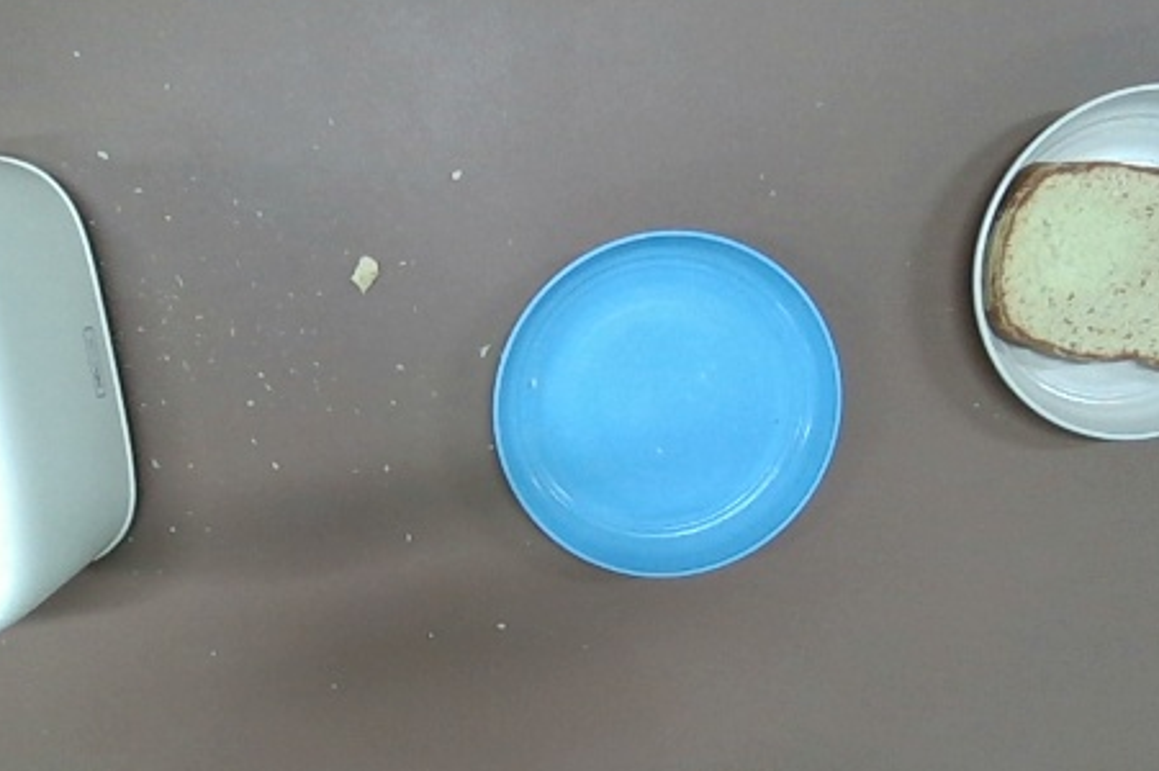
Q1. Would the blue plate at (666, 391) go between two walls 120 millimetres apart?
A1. no

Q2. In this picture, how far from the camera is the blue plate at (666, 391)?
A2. 57.8 centimetres

